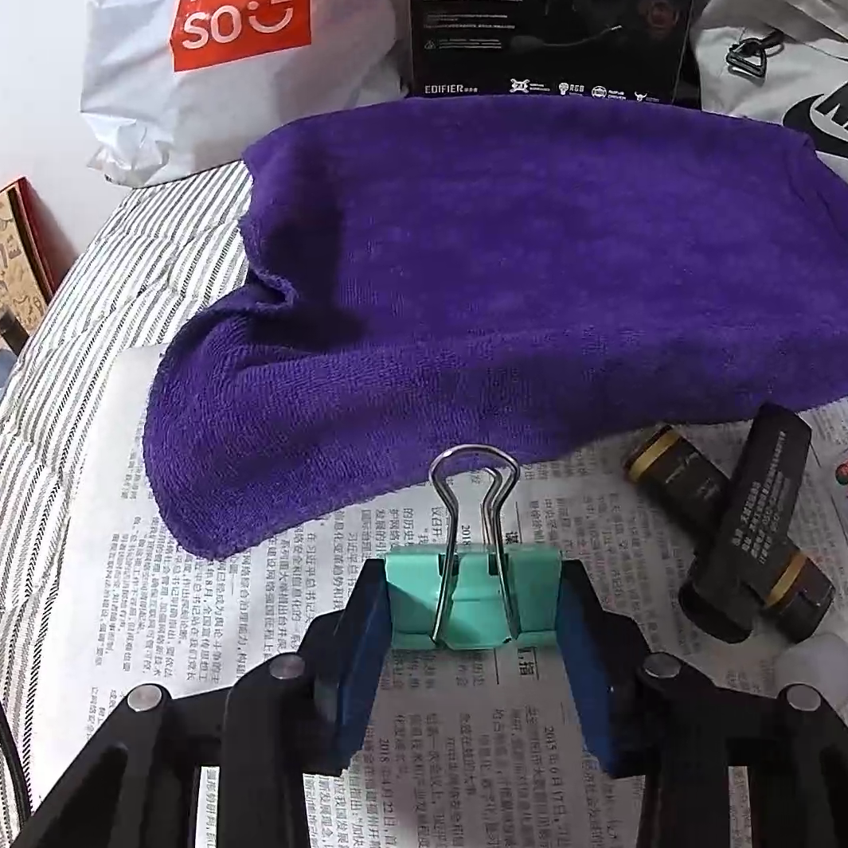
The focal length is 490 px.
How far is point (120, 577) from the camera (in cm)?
11.9
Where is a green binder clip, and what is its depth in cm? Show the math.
Position in the image: (464, 599)
Opposite edges: (400, 547), (553, 547)
Apparent size = 553 - 400 = 153 px
Real size ≈ 3.7 cm
Depth = focal length × real size / apparent size = 490 × 3.7 / 153 = 11.8 cm
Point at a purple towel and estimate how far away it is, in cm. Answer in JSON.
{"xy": [535, 279], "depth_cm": 18.2}
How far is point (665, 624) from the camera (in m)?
0.118
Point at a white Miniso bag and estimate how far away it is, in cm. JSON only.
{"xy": [181, 88], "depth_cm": 19.6}
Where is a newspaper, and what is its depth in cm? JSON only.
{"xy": [473, 810], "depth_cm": 9.2}
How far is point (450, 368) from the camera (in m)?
0.118
